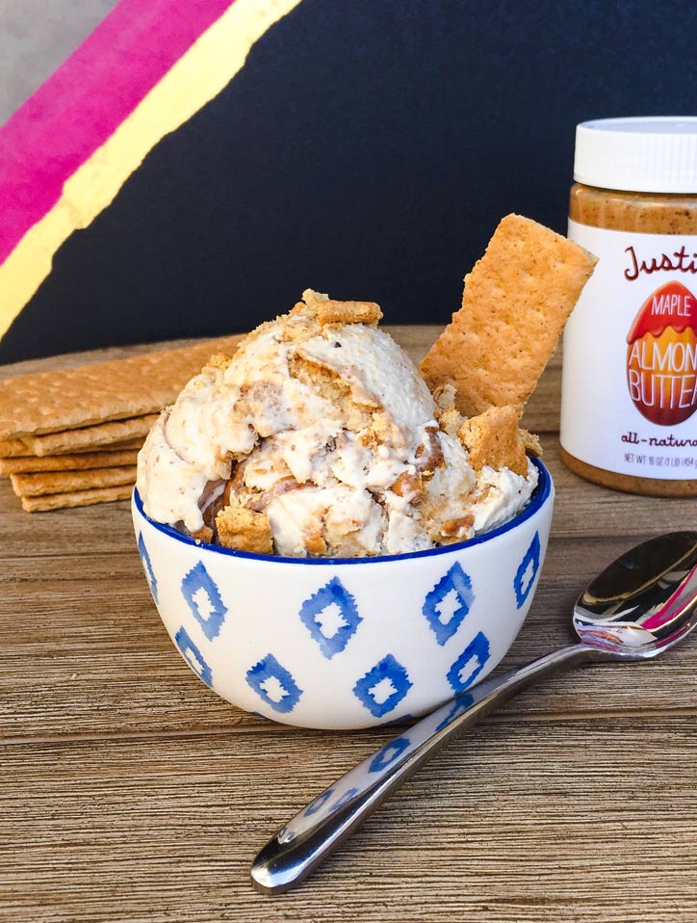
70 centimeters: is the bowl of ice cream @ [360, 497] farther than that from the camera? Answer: no
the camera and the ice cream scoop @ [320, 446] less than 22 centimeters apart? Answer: no
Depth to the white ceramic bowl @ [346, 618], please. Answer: Around 38.8 centimeters.
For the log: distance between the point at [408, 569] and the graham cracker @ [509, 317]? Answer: approx 10.1 centimeters
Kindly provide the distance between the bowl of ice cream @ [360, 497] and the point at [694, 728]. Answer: 11.7 centimeters or so.
